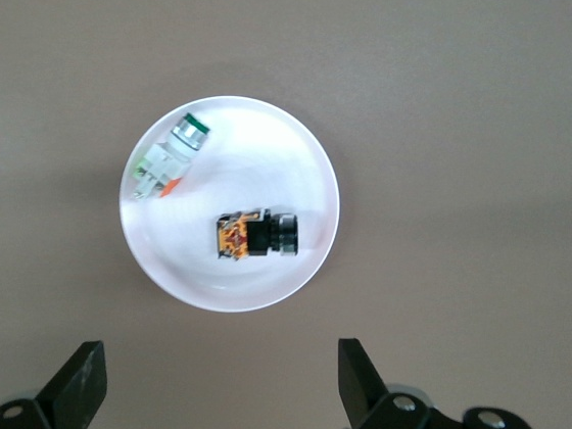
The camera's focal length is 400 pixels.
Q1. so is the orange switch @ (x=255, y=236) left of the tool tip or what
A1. No.

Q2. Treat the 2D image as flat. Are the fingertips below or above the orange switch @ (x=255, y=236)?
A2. Below.

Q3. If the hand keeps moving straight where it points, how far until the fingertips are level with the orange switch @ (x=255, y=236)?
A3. Approx. 16.4 cm.

